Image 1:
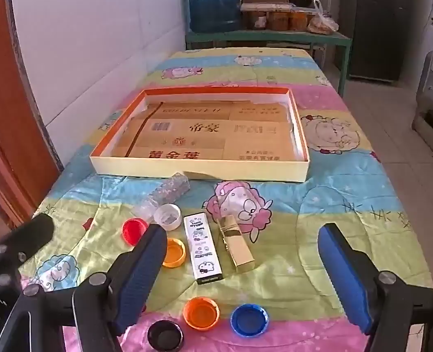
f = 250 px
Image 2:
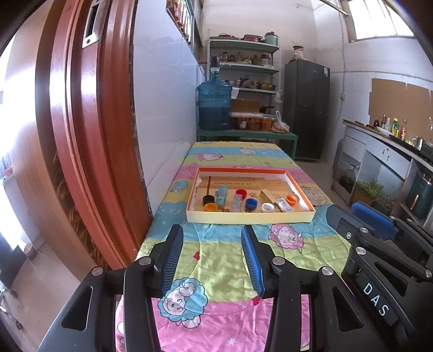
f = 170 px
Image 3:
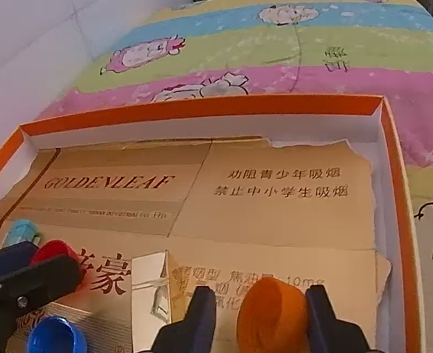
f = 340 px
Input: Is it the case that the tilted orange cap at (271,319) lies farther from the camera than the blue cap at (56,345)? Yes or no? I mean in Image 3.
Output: No
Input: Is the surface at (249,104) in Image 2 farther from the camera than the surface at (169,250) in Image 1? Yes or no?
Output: Yes
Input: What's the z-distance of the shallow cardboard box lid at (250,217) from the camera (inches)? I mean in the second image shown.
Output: 13.5 inches
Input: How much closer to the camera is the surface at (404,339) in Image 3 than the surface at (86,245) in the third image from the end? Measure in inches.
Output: 6.4 inches
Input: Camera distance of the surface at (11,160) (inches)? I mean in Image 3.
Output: 10.4 inches
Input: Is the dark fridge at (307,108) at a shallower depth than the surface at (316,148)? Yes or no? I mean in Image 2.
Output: Yes
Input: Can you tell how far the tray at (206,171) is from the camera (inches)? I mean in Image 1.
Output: 12.3 inches
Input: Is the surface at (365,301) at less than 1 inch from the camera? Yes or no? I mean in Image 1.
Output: No
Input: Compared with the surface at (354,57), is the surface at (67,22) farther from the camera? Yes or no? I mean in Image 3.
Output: Yes
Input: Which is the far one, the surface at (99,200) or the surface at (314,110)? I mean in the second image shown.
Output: The surface at (314,110)
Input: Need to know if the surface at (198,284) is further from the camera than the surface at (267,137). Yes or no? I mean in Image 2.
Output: No
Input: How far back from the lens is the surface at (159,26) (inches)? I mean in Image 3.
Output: 20.7 inches
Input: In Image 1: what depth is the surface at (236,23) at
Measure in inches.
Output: 41.4 inches
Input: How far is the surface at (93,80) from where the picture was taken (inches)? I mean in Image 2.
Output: 6.0 inches
